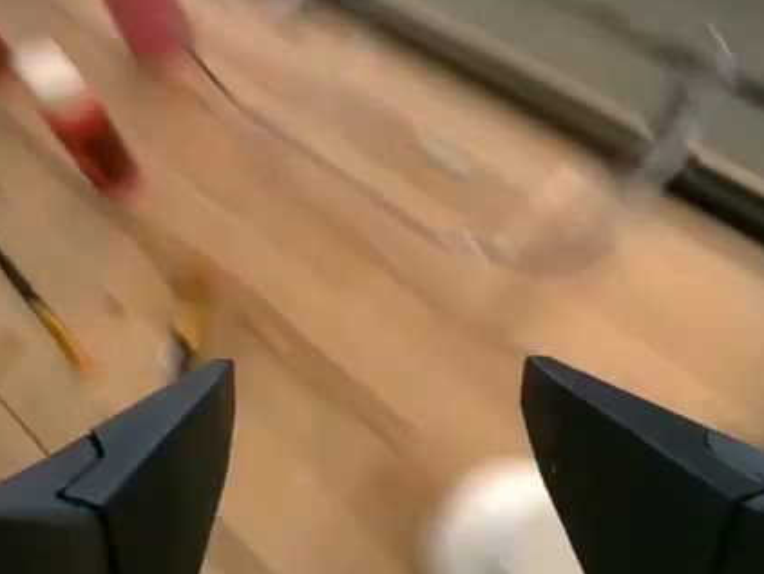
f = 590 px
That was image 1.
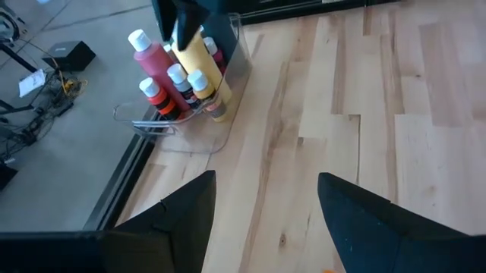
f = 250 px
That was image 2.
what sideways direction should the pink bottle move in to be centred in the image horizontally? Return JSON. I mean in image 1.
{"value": "right"}
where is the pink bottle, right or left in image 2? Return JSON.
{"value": "left"}
